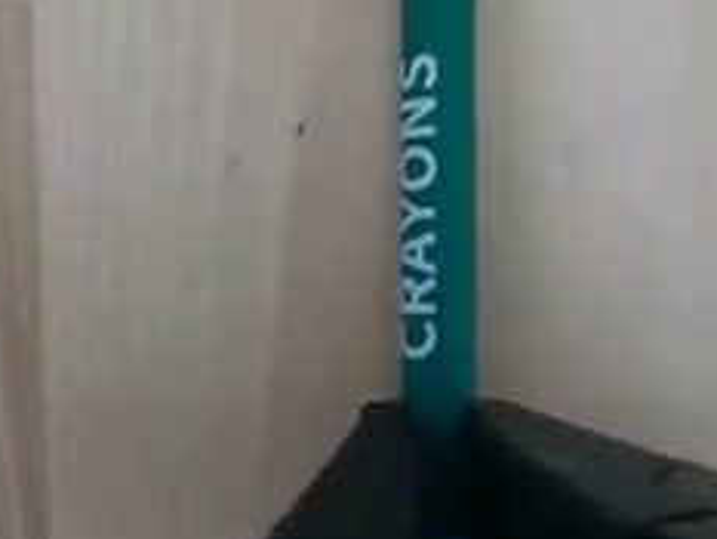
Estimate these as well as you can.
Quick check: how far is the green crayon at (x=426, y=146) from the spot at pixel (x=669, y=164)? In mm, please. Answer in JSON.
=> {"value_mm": 22}
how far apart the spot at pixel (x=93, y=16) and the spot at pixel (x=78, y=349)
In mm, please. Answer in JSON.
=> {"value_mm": 30}
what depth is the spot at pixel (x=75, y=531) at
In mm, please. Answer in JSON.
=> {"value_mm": 90}
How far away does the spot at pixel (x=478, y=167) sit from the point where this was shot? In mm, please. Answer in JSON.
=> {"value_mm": 89}
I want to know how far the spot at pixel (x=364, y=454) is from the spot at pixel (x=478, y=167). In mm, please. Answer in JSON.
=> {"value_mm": 28}
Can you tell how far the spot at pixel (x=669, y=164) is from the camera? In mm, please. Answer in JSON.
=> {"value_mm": 89}
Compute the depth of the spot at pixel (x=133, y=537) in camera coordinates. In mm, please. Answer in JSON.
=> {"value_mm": 90}
